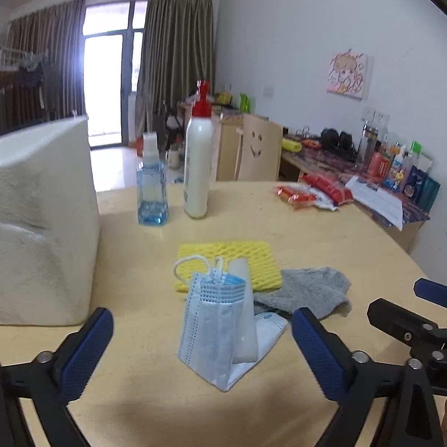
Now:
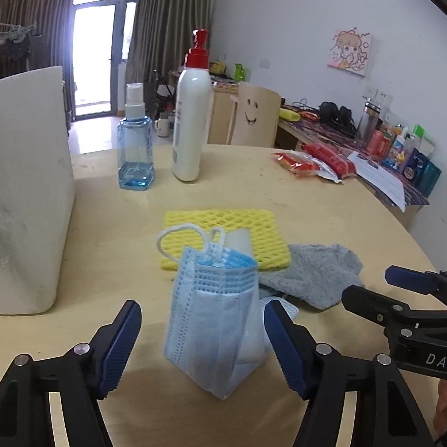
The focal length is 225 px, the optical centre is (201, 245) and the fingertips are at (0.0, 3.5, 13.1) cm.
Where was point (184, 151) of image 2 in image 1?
[193, 191]
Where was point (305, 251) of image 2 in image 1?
[297, 274]
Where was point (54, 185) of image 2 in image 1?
[86, 222]
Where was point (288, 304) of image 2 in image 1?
[279, 317]
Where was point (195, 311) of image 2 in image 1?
[201, 317]
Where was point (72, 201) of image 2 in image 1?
[99, 233]
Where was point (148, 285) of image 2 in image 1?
[166, 304]
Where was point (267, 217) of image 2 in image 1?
[263, 247]
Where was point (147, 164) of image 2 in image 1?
[162, 203]
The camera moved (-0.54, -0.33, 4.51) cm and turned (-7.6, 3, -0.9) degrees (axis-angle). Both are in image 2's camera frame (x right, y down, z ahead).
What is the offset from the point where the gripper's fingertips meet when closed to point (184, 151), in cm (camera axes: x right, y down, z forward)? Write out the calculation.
Same point in image 1: (193, 191)
Lens distortion: small
Without the rotation = (193, 191) rotated by (7.6, -3, 0.9) degrees = (182, 158)
Parallax in y = 158 - 151 = 7 px, too small to triangulate
Depth ≈ 25.3 cm
Right of the camera ≈ -2.1 cm
Down from the camera ≈ -11.3 cm
From the fingertips = (right, down, depth) - fingertips = (-2.1, -11.3, 25.3) - (0.0, 3.5, 13.1) = (-2.1, -14.8, 12.2) cm
Between the fingers? no
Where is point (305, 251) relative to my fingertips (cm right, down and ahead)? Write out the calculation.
Same point in image 1: (297, 274)
Lens distortion: small
Without the rotation = (297, 274) rotated by (7.6, -3, 0.9) degrees = (282, 245)
Parallax in x = 282 - 305 = -23 px
Pixels from centre = 282 - 201 = 81 px
Depth = (focal length · move right - pixels from centre · move ahead) / parallax = (225 · (-0.54) - 81 · 4.51) / (-23) = (-121.5 - 365.31) / (-23) = -486.81 / (-23) = 21.2 cm
Right of the camera ≈ 10.5 cm
Down from the camera ≈ 0.6 cm
From the fingertips = (right, down, depth) - fingertips = (10.5, 0.6, 21.2) - (0.0, 3.5, 13.1) = (10.5, -2.9, 8.1) cm
Between the fingers? no
